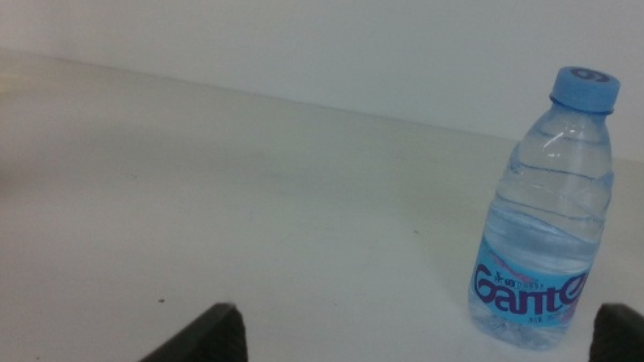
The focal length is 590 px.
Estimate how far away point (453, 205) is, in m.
0.501
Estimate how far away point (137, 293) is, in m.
0.354
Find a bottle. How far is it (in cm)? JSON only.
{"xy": [545, 216], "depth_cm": 31.6}
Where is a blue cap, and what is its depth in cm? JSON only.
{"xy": [587, 87], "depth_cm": 29.0}
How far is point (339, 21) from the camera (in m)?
0.615
